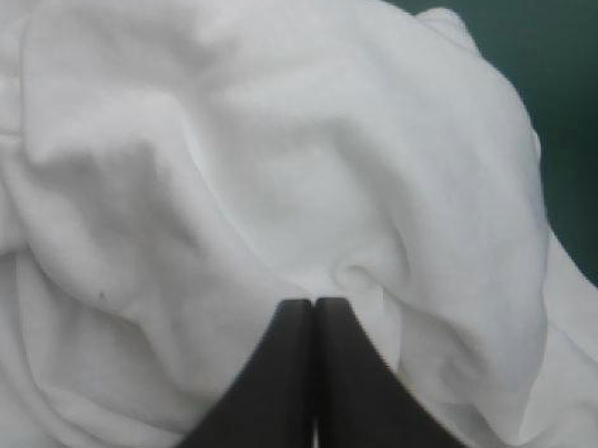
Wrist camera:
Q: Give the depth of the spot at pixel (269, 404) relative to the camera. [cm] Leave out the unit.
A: 8.2
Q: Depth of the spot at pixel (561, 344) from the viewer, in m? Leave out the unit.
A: 0.218
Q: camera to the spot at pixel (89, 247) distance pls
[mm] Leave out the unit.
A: 192
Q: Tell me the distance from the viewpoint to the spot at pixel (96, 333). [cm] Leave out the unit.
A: 21.8
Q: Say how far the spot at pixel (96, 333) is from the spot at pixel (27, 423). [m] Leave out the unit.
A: 0.038
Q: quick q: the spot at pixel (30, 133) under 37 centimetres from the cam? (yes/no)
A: Yes.
